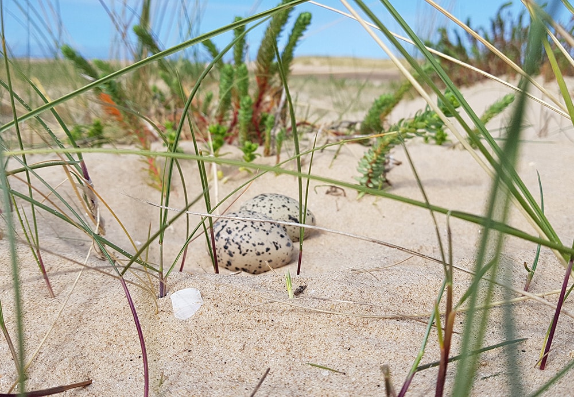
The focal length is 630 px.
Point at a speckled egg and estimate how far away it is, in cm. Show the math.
Position in the image: (251, 243)
Opposite edges: (214, 236), (293, 251)
Size in the image = sqrt((293 - 214)^2 + (251 - 236)^2) = 80 px
Actual size ≈ 5.3 cm
Distance = focal length * actual size / size in the image = 630 * 5.3 / 80 = 41.7 cm
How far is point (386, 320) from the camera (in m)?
0.322
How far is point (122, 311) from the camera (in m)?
0.328
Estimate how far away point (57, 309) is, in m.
0.330
